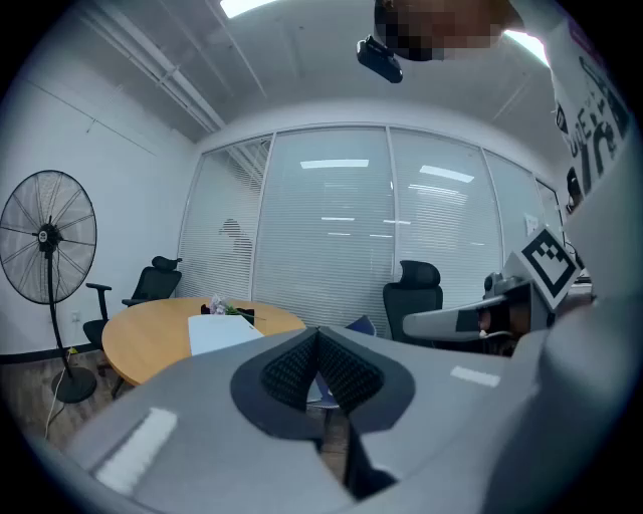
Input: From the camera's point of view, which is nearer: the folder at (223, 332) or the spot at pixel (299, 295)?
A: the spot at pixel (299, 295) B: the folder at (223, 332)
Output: B
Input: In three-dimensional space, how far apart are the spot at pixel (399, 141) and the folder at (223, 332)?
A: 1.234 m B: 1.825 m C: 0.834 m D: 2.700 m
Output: B
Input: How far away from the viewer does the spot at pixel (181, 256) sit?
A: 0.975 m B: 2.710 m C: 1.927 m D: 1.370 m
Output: D
